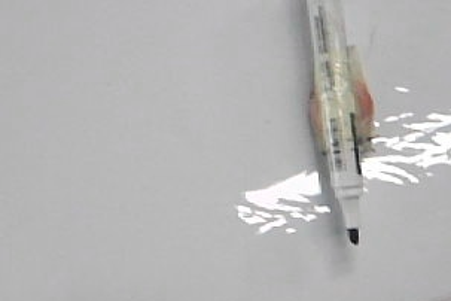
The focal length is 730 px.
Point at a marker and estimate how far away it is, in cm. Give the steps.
Pixel: (335, 96)
Endpoints: (314, 91), (352, 88)
Apparent size = sqrt((352 - 314)**2 + (91 - 88)**2) = 38 px
True size ~ 1.8 cm
Distance = focal length * true size / apparent size = 730 * 1.8 / 38 = 34.6 cm
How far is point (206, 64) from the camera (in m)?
0.35
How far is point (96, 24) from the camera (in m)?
0.35
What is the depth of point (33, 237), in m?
0.34
